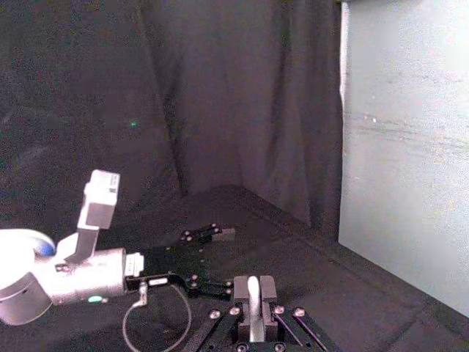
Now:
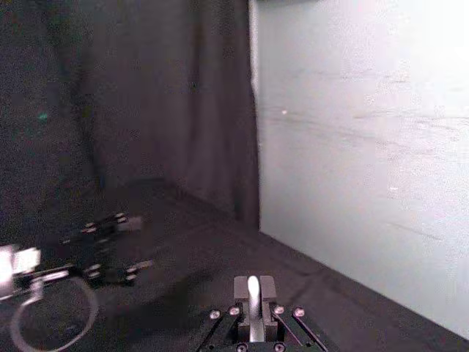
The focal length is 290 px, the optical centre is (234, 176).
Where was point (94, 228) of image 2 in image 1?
[190, 237]
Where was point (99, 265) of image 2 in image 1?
[196, 276]
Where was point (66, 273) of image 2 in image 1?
[166, 280]
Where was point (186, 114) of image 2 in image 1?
[268, 122]
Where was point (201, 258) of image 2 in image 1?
[288, 273]
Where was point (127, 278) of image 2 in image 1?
[225, 292]
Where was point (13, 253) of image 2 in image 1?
[125, 256]
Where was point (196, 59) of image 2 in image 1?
[281, 66]
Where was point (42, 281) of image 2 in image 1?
[147, 286]
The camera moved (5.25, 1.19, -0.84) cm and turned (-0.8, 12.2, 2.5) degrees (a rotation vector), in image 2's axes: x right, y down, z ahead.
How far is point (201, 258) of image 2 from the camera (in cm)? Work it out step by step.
Same point in image 1: (288, 273)
Lens distortion: small
With the camera's turn undone = (288, 273) rotated by (0.8, -12.2, -2.5) degrees = (230, 266)
Disparity in x = 230 - 201 = 29 px
Pixels from centre = 230 - 234 = -4 px
Depth = (focal length * move right - pixels from centre * move ahead) / disparity = (290 * 5.25 - (-4) * (-0.84)) / 29 = (1522.5 - 3.36) / 29 = 1519.14 / 29 = 52.4 cm
